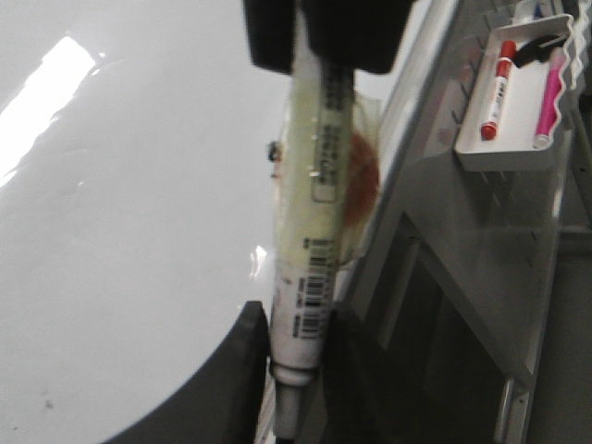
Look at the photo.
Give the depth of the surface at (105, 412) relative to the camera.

Approximately 19.2 centimetres.

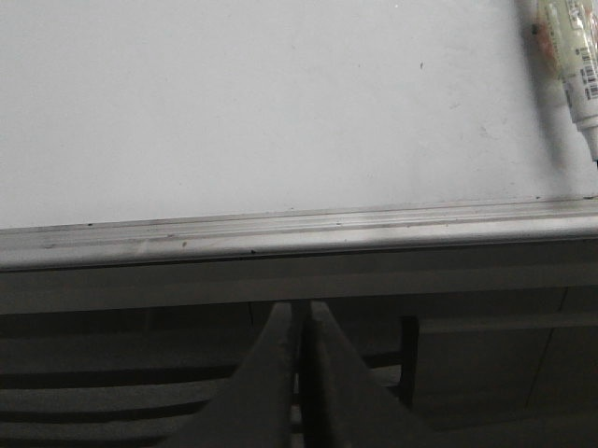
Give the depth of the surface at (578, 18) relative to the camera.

Approximately 21.1 centimetres.

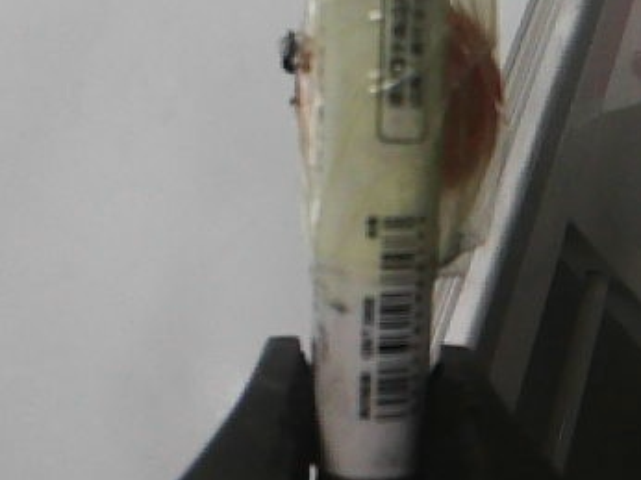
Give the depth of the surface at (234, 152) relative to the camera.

Approximately 26.0 centimetres.

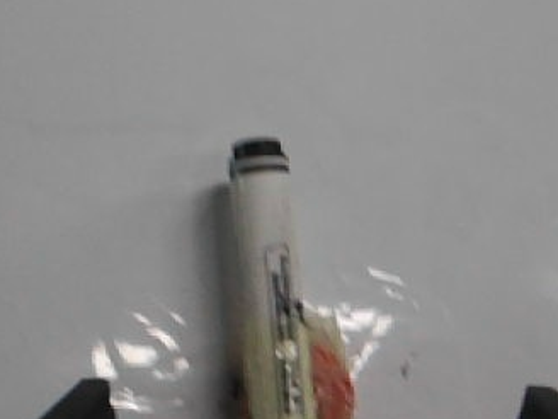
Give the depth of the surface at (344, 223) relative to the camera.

Approximately 22.9 centimetres.

